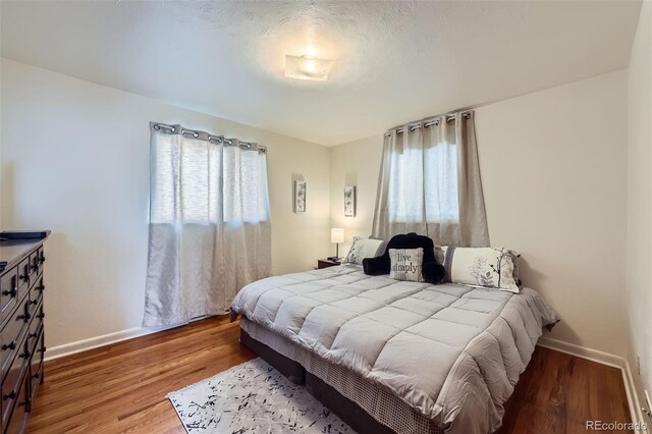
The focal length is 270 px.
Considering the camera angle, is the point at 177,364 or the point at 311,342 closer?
the point at 311,342

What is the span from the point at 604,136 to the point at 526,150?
0.54m

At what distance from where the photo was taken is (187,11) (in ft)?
5.27

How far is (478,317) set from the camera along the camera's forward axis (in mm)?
1715

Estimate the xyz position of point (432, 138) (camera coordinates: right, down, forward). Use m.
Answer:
(1.29, -0.96, 3.29)

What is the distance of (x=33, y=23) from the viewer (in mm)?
1721

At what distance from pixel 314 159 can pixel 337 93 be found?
1835mm

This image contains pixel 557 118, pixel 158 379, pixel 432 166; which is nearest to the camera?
pixel 158 379

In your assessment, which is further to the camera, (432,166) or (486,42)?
(432,166)

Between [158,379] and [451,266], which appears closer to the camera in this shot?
[158,379]

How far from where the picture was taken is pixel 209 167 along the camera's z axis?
3.20 meters

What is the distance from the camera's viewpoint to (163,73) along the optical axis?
7.58 ft

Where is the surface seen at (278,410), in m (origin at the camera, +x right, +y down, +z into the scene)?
(-0.30, 1.23, 1.73)

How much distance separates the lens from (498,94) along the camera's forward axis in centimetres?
266

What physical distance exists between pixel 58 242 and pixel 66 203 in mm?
349

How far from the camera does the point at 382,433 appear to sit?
1.38m

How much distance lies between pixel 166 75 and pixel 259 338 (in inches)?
93.9

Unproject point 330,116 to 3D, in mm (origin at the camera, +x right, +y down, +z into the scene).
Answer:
(56, -1215, 3283)

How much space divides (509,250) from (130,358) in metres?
3.58

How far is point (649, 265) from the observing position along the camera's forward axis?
138cm

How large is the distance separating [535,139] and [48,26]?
155 inches

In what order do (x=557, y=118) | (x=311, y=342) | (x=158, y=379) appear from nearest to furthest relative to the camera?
(x=311, y=342) < (x=158, y=379) < (x=557, y=118)

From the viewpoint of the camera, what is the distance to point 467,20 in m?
1.67
